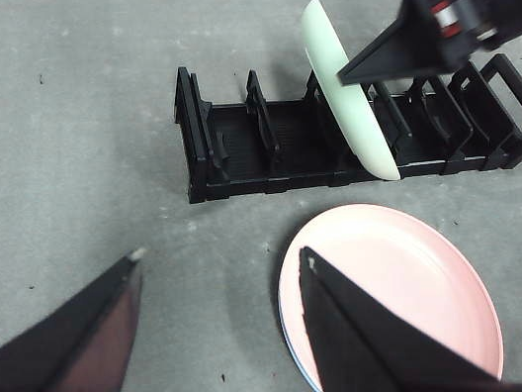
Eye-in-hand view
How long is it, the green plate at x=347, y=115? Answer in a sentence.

The longest side of the green plate at x=347, y=115 is approximately 17.2 cm.

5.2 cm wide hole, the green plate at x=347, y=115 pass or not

Yes.

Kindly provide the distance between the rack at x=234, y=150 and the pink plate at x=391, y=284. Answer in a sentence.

A string stretched from the rack to the pink plate at x=391, y=284 would measure 20.7 cm.

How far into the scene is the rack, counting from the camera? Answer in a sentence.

Looking through the camera, the rack is about 49.4 cm away.

